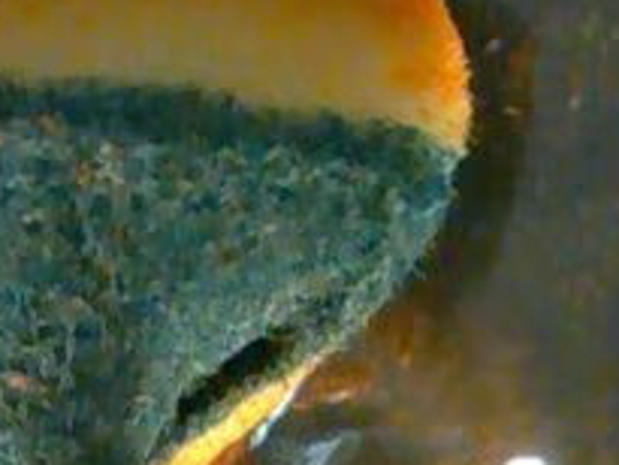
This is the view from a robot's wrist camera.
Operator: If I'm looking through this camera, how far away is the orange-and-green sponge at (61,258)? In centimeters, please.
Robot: Roughly 7.0 cm from the viewpoint.
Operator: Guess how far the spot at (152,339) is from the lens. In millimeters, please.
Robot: It's 75 mm away.
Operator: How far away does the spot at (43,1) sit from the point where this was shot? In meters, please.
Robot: The spot at (43,1) sits about 0.070 m away.
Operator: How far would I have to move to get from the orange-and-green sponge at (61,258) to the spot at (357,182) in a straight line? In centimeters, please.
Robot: That's roughly 2.2 cm.
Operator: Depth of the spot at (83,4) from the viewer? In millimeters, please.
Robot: 70 mm from the camera.
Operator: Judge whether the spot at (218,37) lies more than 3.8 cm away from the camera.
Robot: Yep.
